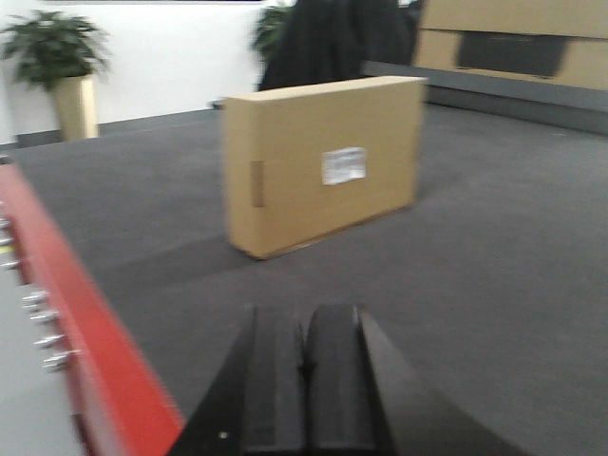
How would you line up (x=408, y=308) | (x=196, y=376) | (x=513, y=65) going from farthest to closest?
(x=513, y=65)
(x=408, y=308)
(x=196, y=376)

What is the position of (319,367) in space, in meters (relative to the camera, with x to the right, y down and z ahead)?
(0.003, 0.030, 0.092)

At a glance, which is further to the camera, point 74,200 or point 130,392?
point 74,200

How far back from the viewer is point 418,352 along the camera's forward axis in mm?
342

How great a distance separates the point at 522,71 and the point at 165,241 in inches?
36.57

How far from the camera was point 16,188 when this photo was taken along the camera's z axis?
642 millimetres

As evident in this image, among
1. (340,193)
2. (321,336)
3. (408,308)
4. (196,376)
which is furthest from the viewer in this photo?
(340,193)

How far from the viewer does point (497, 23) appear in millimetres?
1103

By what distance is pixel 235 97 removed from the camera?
401mm

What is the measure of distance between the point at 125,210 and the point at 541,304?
449 millimetres

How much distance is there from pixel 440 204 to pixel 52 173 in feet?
1.770

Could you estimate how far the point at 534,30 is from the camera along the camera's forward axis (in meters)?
1.042

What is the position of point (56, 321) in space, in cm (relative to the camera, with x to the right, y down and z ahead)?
(-22.1, 9.8, 42.8)

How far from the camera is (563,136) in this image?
85.4 centimetres

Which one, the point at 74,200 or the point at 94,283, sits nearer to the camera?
the point at 94,283

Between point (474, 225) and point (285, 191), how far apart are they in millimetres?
227

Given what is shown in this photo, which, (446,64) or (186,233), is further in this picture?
(446,64)

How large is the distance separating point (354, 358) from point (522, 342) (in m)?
0.306

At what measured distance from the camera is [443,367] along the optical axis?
32.8cm

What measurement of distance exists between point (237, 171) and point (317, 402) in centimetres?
36.2

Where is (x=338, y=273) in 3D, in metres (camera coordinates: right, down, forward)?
(0.033, 0.056, 0.435)

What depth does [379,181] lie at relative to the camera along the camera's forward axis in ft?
1.706

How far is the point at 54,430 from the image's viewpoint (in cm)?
27.1
